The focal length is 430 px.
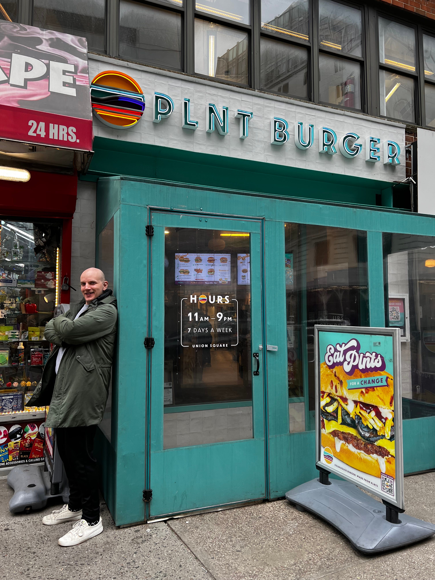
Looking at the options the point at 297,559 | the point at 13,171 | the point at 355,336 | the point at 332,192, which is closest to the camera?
the point at 297,559

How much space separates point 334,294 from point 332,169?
278cm

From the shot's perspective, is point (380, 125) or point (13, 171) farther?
point (380, 125)

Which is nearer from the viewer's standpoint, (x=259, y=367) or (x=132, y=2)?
(x=259, y=367)

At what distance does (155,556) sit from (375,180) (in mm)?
6224

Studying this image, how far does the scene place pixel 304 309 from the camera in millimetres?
4590

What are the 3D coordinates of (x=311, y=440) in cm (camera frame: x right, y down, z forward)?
(97, 156, 443)

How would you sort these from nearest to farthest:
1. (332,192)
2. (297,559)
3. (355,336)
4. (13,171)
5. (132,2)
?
(297,559), (355,336), (13,171), (132,2), (332,192)

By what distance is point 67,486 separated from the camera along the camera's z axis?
406 cm

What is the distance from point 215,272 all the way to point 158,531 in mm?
2321

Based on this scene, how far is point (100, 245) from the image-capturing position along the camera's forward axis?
5000 mm

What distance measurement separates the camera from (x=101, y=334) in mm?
3572

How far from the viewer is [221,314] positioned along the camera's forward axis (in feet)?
13.8

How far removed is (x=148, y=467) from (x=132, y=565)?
80cm

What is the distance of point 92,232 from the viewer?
543cm

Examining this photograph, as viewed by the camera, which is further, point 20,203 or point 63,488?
point 20,203

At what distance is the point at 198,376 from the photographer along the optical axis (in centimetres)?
407

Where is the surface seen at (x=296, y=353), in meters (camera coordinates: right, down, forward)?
(0.84, 0.67, 4.52)

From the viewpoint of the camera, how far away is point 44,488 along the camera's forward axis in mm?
4016

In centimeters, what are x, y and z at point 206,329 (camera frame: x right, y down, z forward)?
(-10, 38, 413)

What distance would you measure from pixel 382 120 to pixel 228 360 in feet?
17.3

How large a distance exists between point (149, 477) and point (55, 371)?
1241mm

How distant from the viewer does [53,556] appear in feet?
10.4
